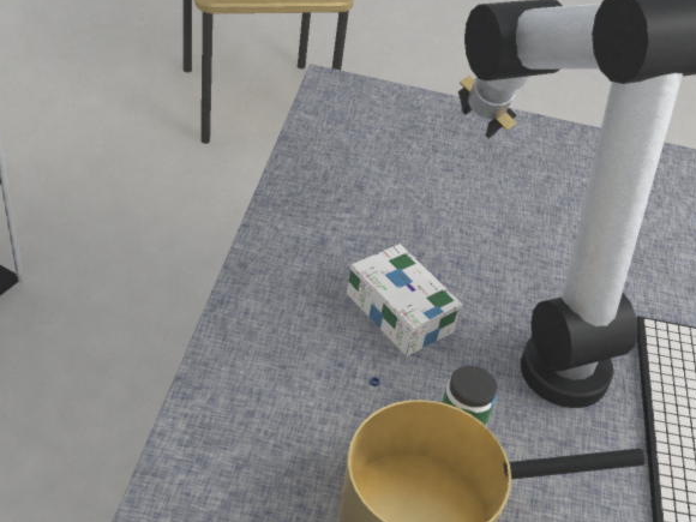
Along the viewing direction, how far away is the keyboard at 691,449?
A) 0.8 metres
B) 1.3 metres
B
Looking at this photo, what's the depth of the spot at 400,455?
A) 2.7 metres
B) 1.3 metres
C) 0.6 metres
B
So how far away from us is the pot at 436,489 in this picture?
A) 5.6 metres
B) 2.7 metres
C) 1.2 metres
C
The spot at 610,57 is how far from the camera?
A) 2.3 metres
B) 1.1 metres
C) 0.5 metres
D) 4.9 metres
B
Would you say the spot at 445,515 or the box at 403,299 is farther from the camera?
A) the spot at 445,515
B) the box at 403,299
B
